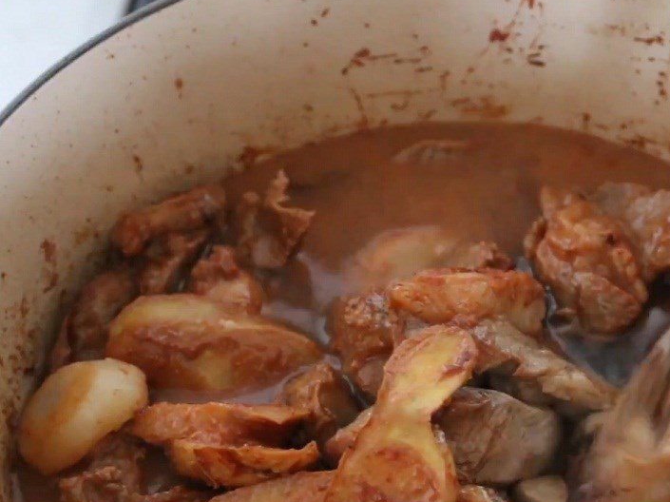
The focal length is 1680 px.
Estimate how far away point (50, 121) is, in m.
0.38
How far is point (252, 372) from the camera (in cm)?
38.6
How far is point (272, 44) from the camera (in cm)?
41.7
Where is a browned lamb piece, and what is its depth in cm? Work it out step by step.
Pixel: (483, 436)
Edge pixels: (335, 434), (559, 438)
Span in the image = √((559 − 335)² + (438 − 434)²) = 224 px
True span ≈ 4.8 cm
Distance = focal length × true span ÷ span in the image = 1680 × 4.8 ÷ 224 = 36.0 cm
